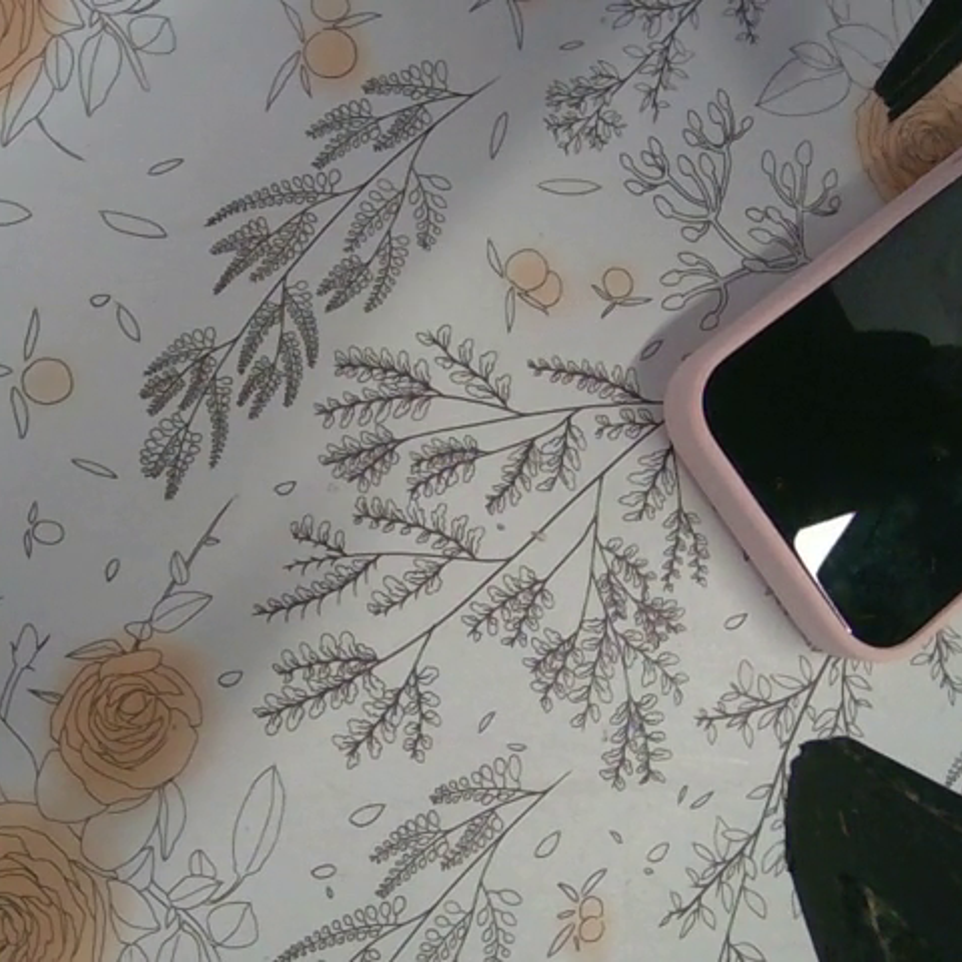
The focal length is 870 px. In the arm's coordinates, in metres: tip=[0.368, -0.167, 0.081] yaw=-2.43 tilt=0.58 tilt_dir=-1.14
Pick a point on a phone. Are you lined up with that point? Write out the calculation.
Phone: pixel (906, 405)
Spot straight below the gripper: (308, 704)
Offset right in the image ≈ 0.125 m
Offset up in the image ≈ 0.059 m
Image right, in the arm's axes = (cos(yaw), sin(yaw)) = (cos(-2.43), sin(-2.43)) = (-0.757, -0.653)
Image up, in the arm's axes = (-sin(yaw), cos(yaw)) = (0.653, -0.757)
Move = offset right · image right + offset up · image up = 0.125 · (-0.757, -0.653) + 0.059 · (0.653, -0.757) = (-0.056, -0.126) m
New position = tip + move = (0.368, -0.167) + (-0.056, -0.126) = (0.312, -0.293) m
Length of the move = √((-0.056)² + (-0.126)²) = 0.138 m
Lined up (within 0.02 m)? 0.138 ≥ 0.02, so no
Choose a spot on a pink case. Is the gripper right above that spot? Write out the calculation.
Pink case: pixel (706, 461)
Spot straight below the gripper: (308, 704)
Offset right in the image ≈ 0.080 m
Offset up in the image ≈ 0.047 m
Image right, in the arm's axes = (cos(yaw), sin(yaw)) = (cos(-2.43), sin(-2.43)) = (-0.757, -0.653)
Image up, in the arm's axes = (-sin(yaw), cos(yaw)) = (0.653, -0.757)
Move = offset right · image right + offset up · image up = 0.080 · (-0.757, -0.653) + 0.047 · (0.653, -0.757) = (-0.030, -0.088) m
New position = tip + move = (0.368, -0.167) + (-0.030, -0.088) = (0.338, -0.255) m
Length of the move = √((-0.030)² + (-0.088)²) = 0.093 m
Lined up (within 0.02 m)? 0.093 ≥ 0.02, so no
